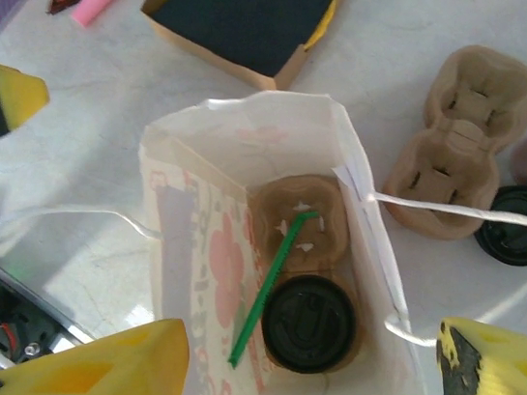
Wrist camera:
TCP lateral offset to the green straw at column 268, row 282 (cm; count right as positive):
-4
forward distance from the jaw tips along the gripper's axis to the coffee at column 309, row 322 (cm):
19
the brown carrier at column 279, row 203 lateral position vs fingertips (cm; use signs: + is right):
-3
the open paper bag at column 183, row 211 forward separation from the gripper tips along the gripper's axis (cm):
16
tool tip to the brown carrier at column 279, row 203 along axis (cm):
34
the open paper bag at column 183, row 211 lateral offset from jaws (cm; count right as positive):
-8
remaining stroke from the jaw tips to the loose black lid at column 519, row 238 (cm):
30
